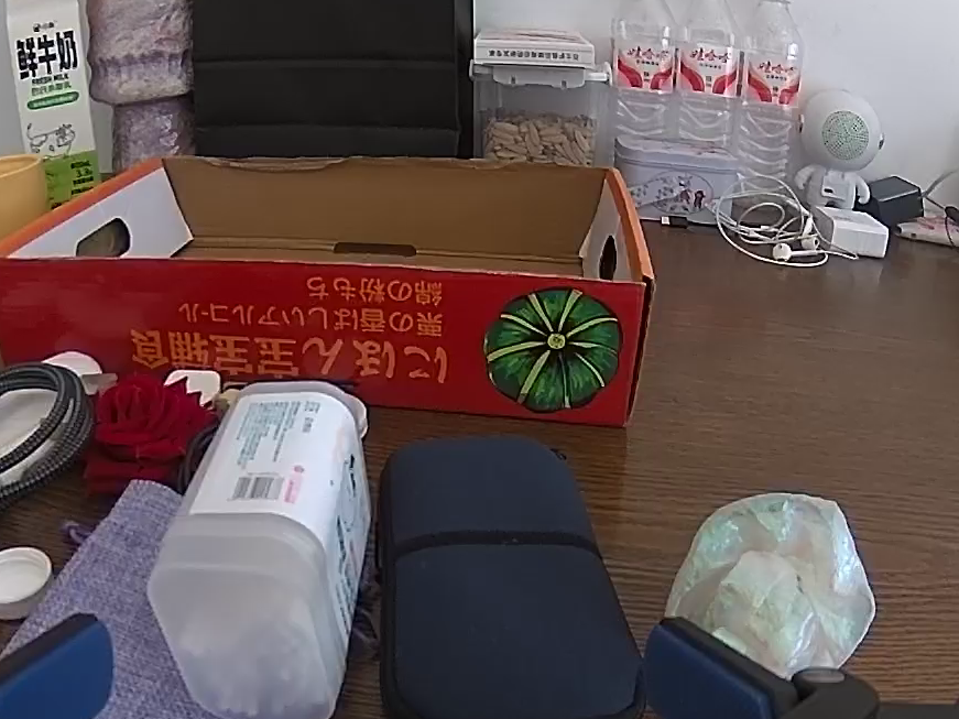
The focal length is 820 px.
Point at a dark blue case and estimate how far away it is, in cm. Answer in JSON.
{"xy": [511, 655], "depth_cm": 21.5}
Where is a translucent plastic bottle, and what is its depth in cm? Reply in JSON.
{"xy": [774, 44], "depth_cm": 63.9}
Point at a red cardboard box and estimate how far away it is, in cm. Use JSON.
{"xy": [480, 287], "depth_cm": 33.8}
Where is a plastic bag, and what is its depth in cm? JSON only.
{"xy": [774, 576], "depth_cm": 19.8}
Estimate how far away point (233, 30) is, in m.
0.689
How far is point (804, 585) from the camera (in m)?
0.194
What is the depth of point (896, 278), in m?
0.559
